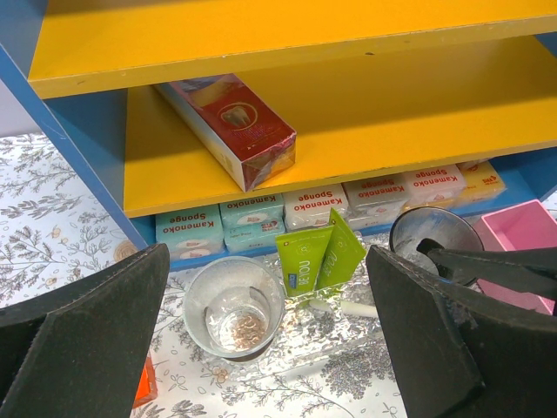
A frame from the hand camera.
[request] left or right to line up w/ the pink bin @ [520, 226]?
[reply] right
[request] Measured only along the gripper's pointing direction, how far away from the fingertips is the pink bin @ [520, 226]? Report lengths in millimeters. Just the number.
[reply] 162
